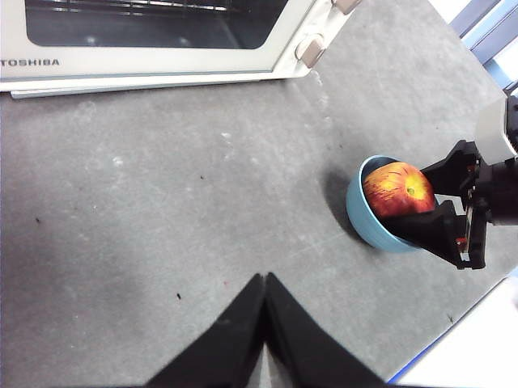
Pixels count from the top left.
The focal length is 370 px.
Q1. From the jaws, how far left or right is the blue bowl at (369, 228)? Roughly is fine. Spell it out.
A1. Four inches right

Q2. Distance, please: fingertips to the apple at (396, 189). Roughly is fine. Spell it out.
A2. Twelve inches

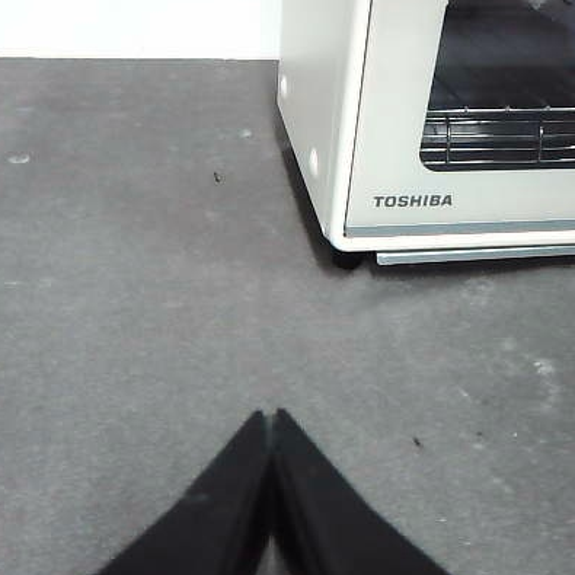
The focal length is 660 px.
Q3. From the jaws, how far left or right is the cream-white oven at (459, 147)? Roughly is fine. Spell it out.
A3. Four inches right

